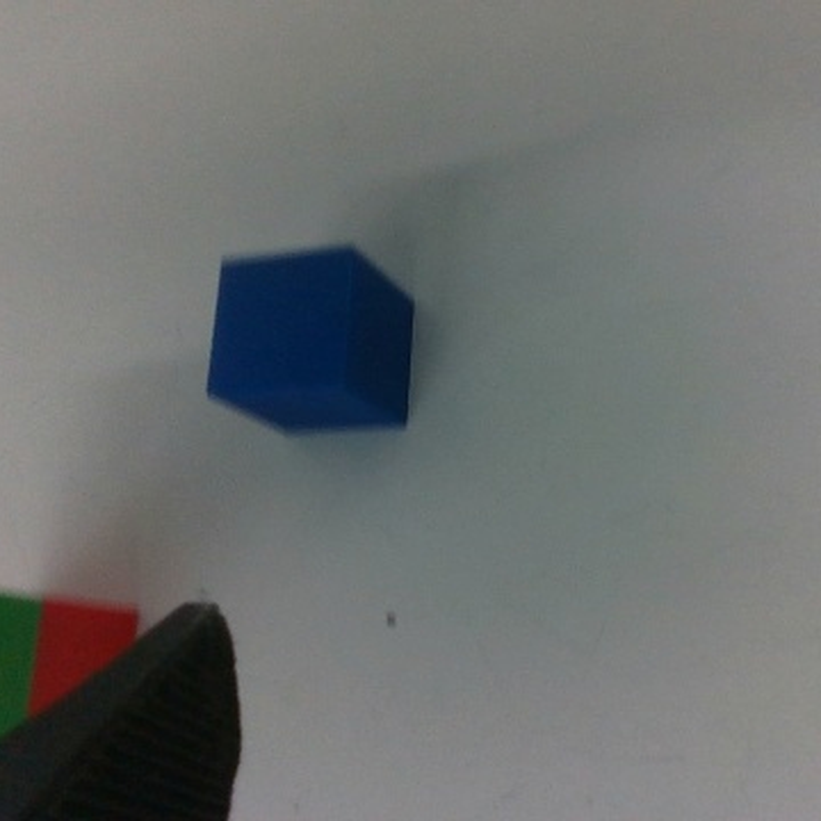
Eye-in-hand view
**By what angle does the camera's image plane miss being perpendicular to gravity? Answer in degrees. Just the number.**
30

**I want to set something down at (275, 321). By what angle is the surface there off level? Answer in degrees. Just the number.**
2

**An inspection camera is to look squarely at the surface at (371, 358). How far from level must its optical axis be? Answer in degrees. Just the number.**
1

